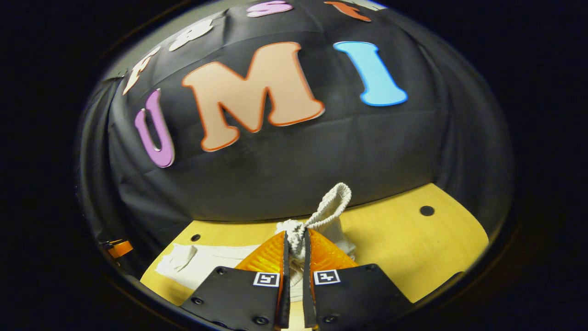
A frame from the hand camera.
Depth reading at pixel x=299, y=173? A rough figure will do. -> 43 cm
Depth reading at pixel x=257, y=242? A rough figure will do. -> 43 cm
Depth reading at pixel x=401, y=111? A rough figure will do. -> 33 cm
Depth reading at pixel x=291, y=204? A rough figure will do. -> 48 cm
Depth reading at pixel x=318, y=113? A rough figure will do. -> 37 cm
Depth reading at pixel x=240, y=111? A rough figure will do. -> 35 cm
Please determine how far apart pixel x=401, y=111 and pixel x=299, y=173 are. A rough figure will do. -> 39 cm
